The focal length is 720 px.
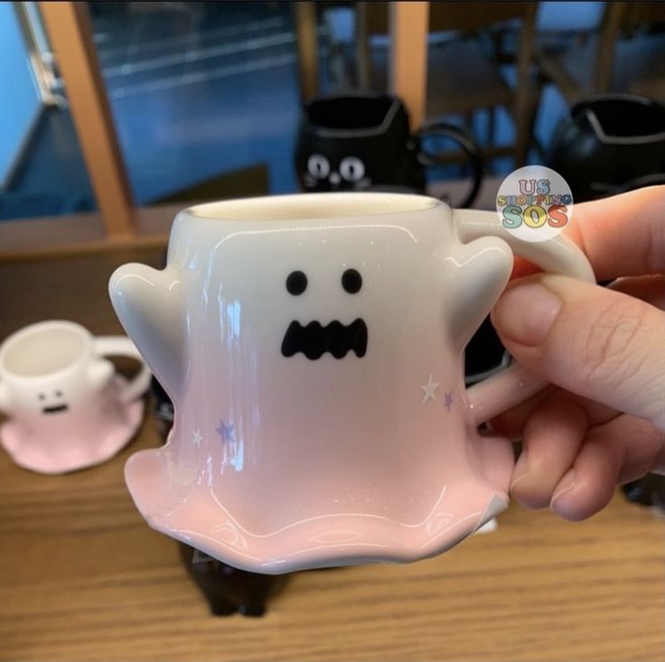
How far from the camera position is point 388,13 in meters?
0.60

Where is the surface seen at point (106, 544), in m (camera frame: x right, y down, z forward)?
(-0.15, 0.14, 0.47)

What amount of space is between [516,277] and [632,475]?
0.51ft

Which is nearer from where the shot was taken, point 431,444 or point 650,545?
point 431,444

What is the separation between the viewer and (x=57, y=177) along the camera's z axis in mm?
732

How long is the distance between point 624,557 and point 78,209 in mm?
559

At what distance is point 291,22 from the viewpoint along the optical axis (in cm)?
67

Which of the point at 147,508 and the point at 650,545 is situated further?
the point at 650,545

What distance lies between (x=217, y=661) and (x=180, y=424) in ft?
0.68

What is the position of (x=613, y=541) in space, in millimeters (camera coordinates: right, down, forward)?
(181, 135, 459)

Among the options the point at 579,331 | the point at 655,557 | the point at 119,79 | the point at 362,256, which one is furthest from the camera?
the point at 119,79

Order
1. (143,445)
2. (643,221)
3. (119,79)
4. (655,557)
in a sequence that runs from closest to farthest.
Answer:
1. (643,221)
2. (655,557)
3. (143,445)
4. (119,79)

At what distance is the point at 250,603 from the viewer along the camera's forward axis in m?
0.42

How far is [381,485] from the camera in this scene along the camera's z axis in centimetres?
25

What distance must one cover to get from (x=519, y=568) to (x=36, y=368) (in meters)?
0.37

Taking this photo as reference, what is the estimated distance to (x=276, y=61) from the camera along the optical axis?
30.5 inches

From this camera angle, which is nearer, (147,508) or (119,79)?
(147,508)

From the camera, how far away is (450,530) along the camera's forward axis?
25cm

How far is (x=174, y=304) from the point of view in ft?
0.82

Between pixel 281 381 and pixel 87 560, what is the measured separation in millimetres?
294

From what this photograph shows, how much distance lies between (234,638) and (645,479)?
0.91 ft

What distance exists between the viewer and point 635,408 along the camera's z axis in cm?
29

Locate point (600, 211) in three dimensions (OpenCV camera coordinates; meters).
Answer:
(0.13, -0.06, 0.35)
